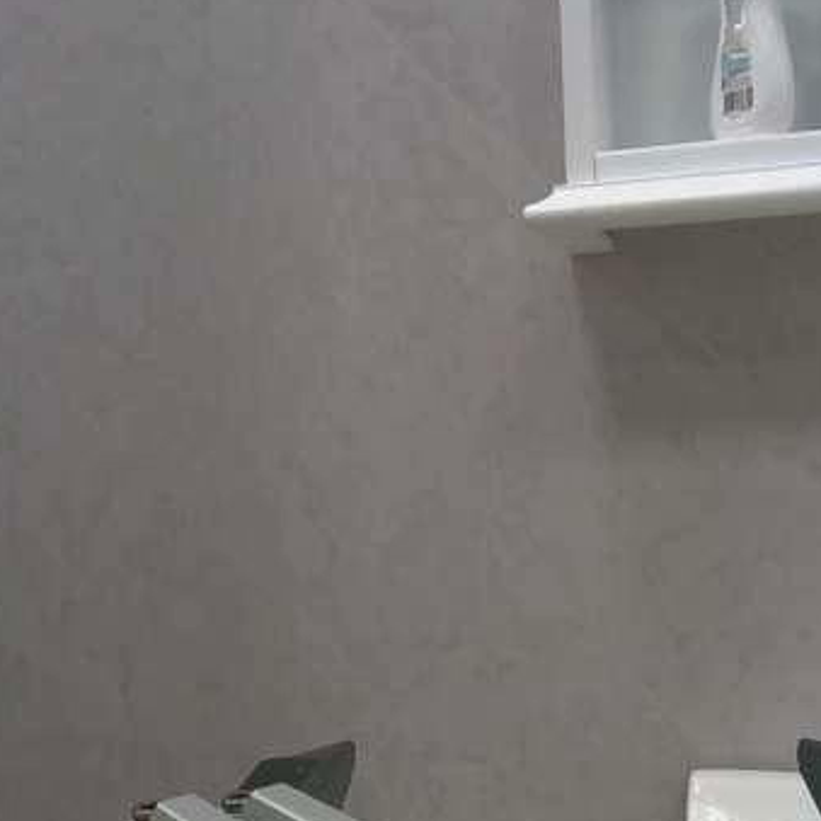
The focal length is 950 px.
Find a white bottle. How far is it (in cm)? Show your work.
Pixel: (754, 69)
Endpoints: (720, 42), (785, 42)
Span in the image = 785 - 720 = 65 px
Real span ≈ 3.6 cm
Distance from the camera = focal length · real span / span in the image = 950 · 3.6 / 65 = 52.6 cm
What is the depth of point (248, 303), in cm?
71.2
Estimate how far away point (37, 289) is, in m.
0.752
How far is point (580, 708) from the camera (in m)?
0.702
